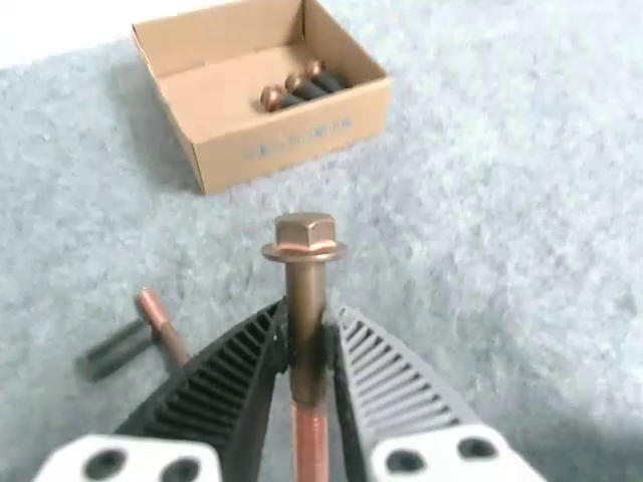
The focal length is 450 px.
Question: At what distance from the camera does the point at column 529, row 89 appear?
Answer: About 40.6 centimeters.

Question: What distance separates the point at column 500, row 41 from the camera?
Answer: About 44.8 centimeters.

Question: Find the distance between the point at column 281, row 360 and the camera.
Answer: About 11.8 centimeters.

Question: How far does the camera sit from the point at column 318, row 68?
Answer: About 38.5 centimeters.

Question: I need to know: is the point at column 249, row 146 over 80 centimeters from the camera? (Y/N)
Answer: N.

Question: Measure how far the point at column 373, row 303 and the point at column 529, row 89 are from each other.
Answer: About 26.5 centimeters.

